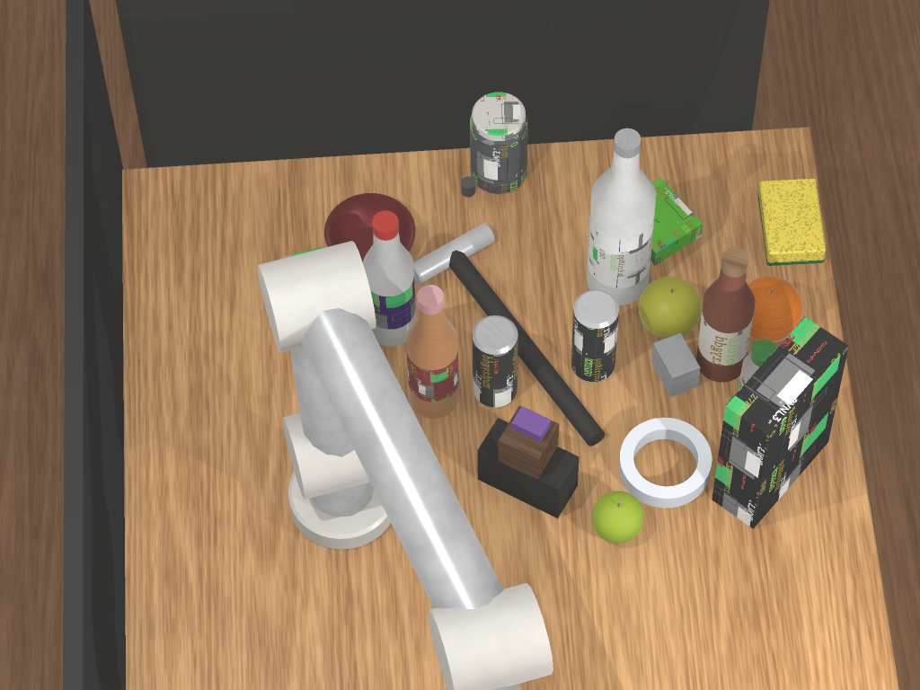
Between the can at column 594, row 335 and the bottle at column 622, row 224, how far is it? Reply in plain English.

The distance is about 0.13 m.

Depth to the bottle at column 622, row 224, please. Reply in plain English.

The bottle at column 622, row 224 sits about 3.28 m away.

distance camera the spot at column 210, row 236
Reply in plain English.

Roughly 3.49 m.

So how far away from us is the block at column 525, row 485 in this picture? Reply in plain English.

I'd estimate 3.26 m.

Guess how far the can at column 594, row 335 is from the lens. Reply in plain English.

Looks like 3.28 m.

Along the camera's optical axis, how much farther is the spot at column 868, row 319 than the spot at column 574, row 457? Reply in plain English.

The gap is 1.28 m.

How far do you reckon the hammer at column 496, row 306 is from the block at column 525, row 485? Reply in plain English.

About 0.26 m.

